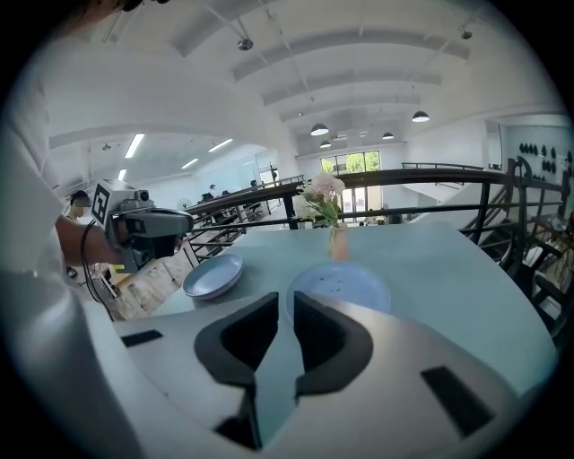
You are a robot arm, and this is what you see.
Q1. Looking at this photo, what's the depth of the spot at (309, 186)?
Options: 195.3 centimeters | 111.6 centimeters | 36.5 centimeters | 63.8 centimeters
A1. 36.5 centimeters

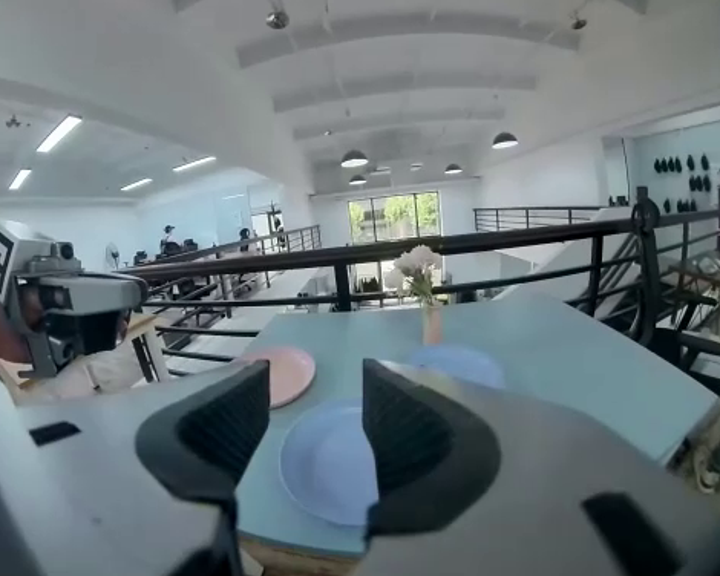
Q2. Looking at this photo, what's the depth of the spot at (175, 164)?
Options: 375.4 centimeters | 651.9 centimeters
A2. 375.4 centimeters

